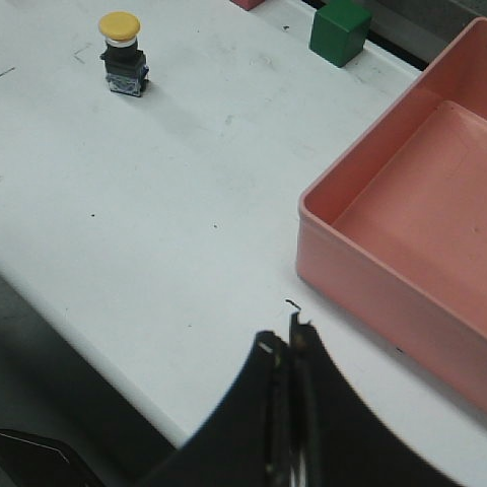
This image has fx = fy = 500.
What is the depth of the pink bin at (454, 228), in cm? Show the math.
Real size ~ 30.6 cm
Edges: (451, 44), (451, 385)
Apparent size = 385 - 44 = 341 px
Depth = focal length * real size / apparent size = 500 * 30.6 / 341 = 44.9 cm
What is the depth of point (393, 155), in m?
0.517
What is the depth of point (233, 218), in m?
0.463
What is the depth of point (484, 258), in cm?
46.7
